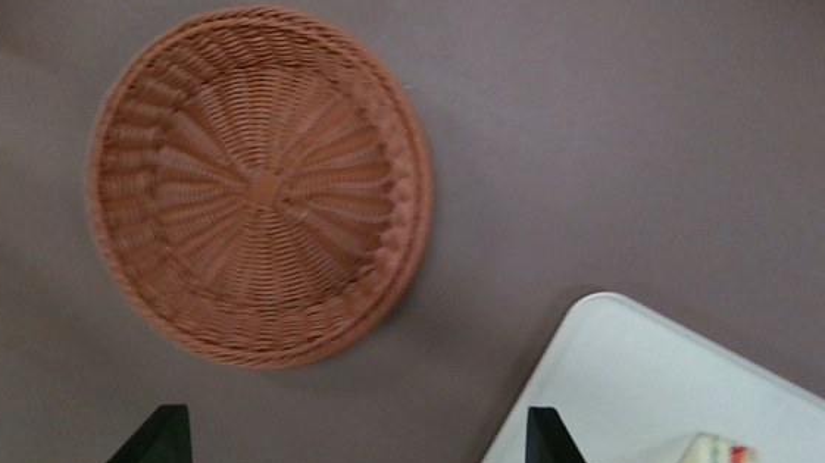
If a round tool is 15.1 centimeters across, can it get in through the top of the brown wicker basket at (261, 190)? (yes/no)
yes

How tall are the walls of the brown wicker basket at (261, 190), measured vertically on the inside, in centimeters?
4.6 centimeters

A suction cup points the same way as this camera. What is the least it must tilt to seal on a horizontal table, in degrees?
8 deg

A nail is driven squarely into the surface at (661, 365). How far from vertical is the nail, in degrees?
1 deg

